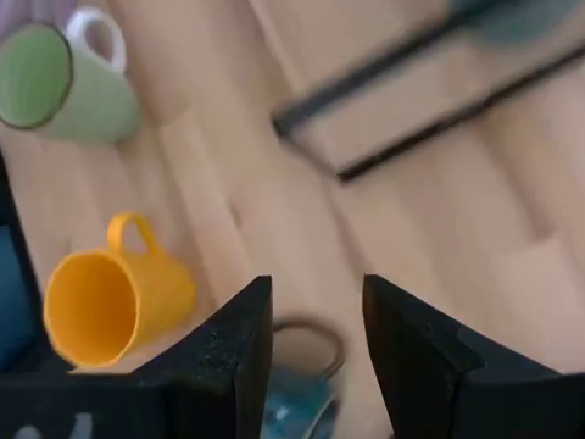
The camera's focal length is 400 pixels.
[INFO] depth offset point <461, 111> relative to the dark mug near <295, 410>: 4.2 centimetres
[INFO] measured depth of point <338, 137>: 29.9 centimetres
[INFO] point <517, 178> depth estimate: 30.2 centimetres
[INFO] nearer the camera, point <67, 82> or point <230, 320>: point <230, 320>
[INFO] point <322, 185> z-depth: 34.1 centimetres
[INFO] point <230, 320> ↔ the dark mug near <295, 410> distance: 21.8 centimetres
